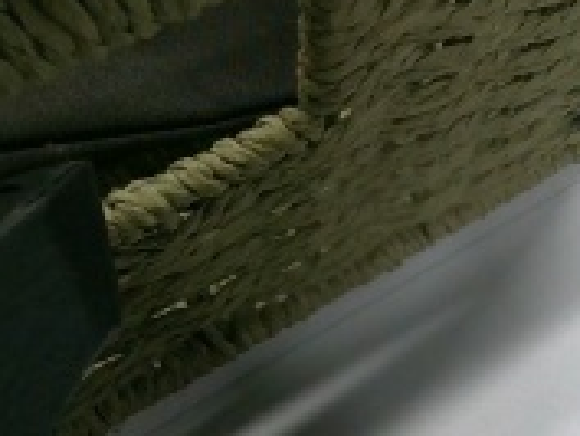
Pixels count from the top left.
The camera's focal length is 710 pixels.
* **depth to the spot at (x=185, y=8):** 76 mm
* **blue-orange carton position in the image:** no blue-orange carton in this image
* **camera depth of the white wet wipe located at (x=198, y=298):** no white wet wipe in view
